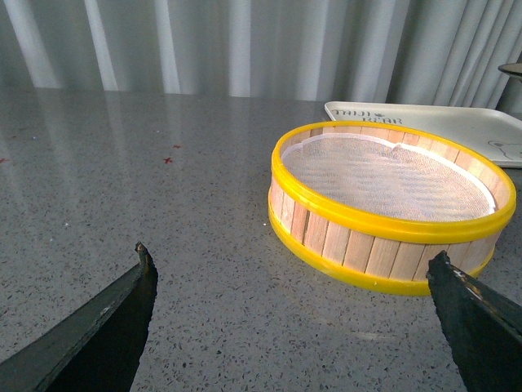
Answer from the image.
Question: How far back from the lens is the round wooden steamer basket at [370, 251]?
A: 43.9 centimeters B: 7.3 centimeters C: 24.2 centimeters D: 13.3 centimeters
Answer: C

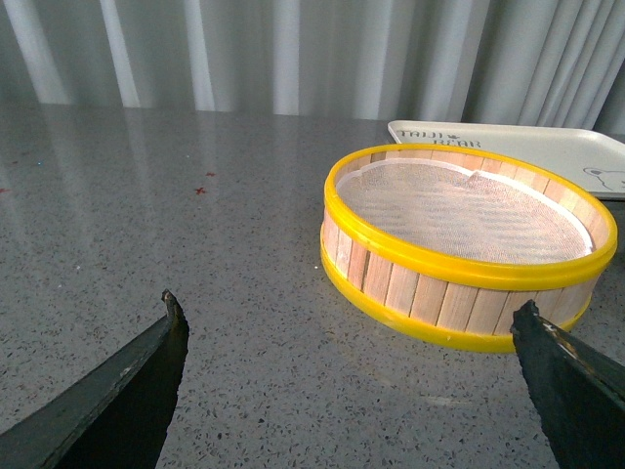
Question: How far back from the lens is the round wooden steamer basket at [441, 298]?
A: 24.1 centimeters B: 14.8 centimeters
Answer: A

